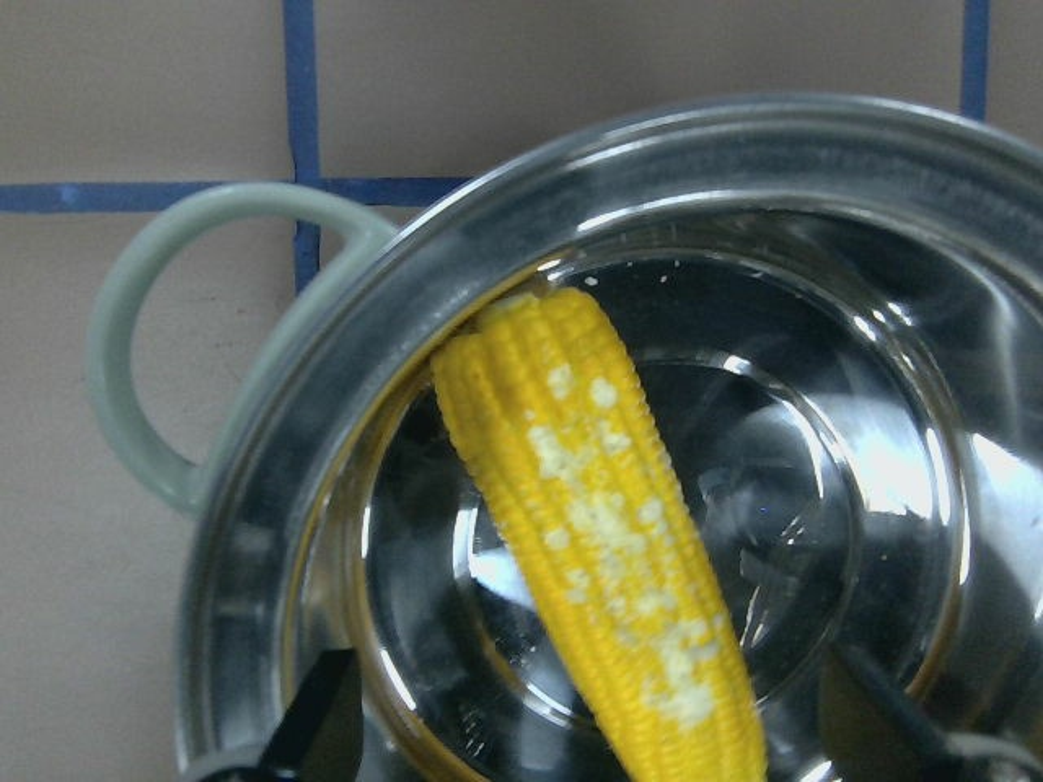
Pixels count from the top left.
(1) Work out how long the pot handle is. Measure in inches. Answer in a sentence.
Solution: The span of the pot handle along its longest direction is 2.5 inches.
